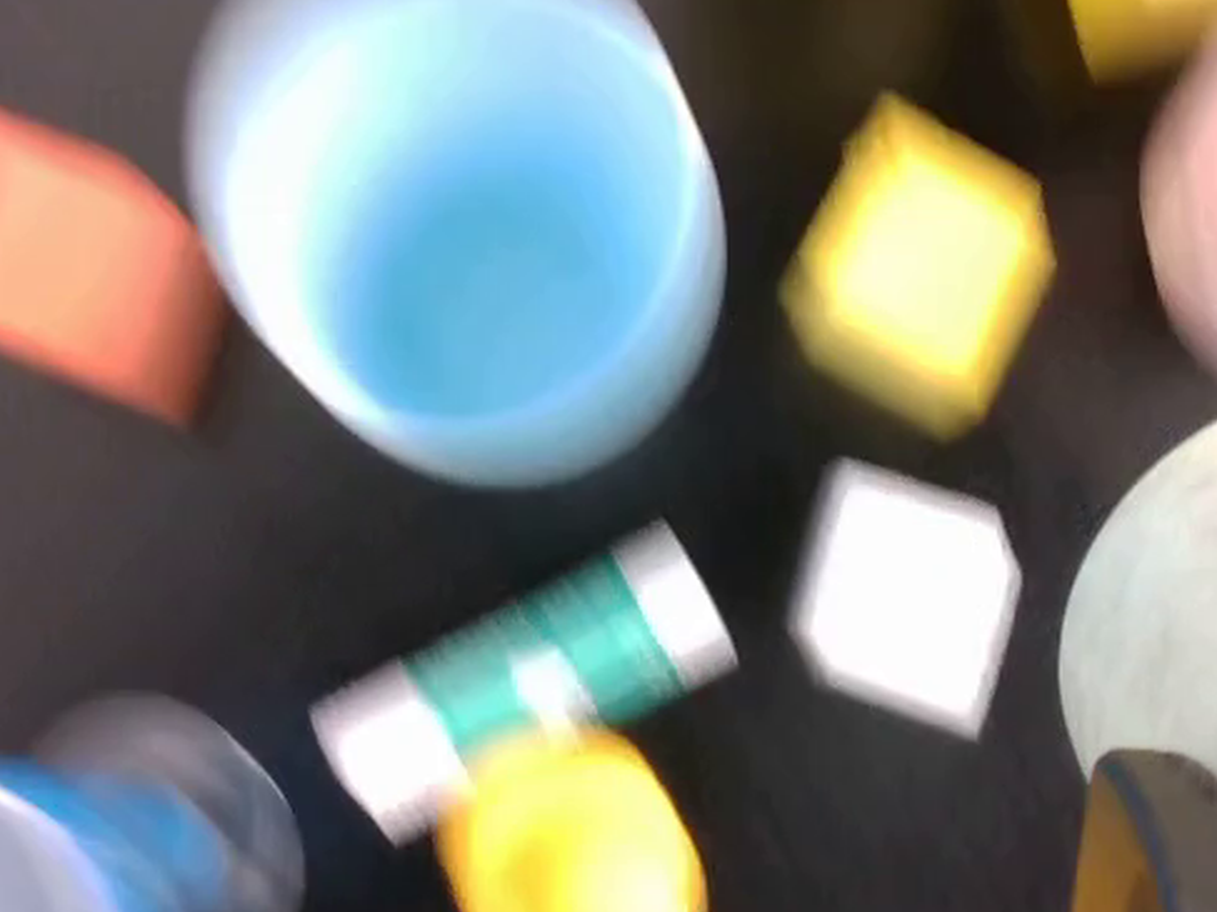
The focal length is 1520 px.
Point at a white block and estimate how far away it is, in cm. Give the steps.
Position in the image: (913, 575)
Opposite edges: (872, 701), (938, 491)
Apparent span = sqrt((938 - 872)^2 + (701 - 491)^2) = 220 px
True span ≈ 4.9 cm
Distance = focal length * true span / apparent span = 1520 * 4.9 / 220 = 33.9 cm
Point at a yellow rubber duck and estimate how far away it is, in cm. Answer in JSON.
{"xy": [568, 853], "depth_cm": 30.3}
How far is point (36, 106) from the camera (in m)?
0.351
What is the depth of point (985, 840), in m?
0.334
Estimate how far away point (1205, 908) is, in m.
0.088
